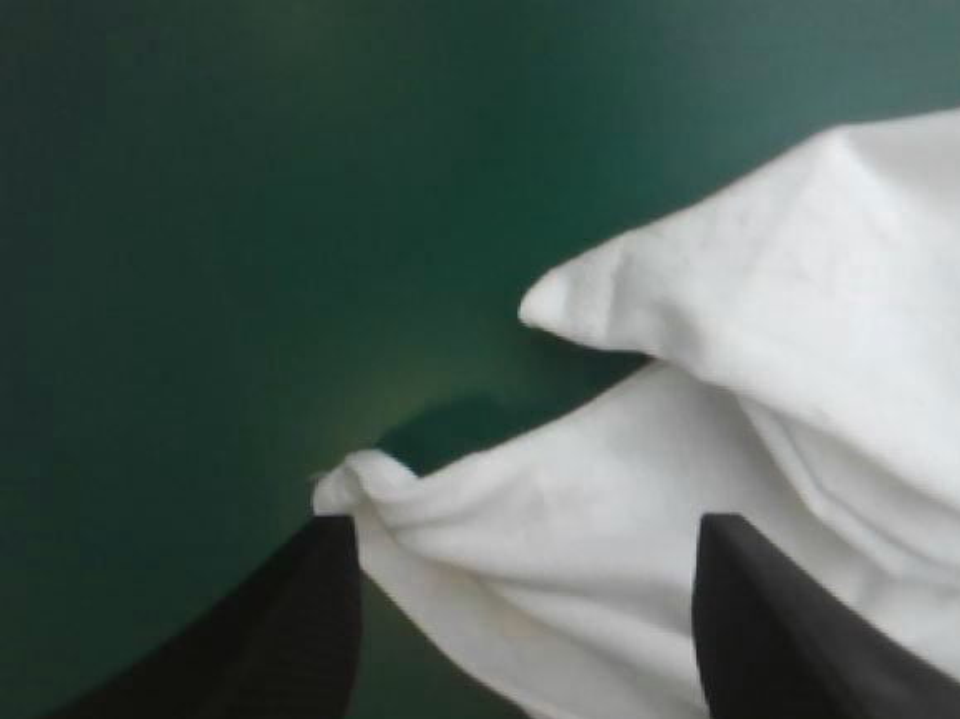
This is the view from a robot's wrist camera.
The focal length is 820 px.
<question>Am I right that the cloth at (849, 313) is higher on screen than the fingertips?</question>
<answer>yes</answer>
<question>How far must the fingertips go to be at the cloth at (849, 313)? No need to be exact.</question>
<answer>about 8 centimeters</answer>
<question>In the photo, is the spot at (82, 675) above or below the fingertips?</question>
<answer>below</answer>
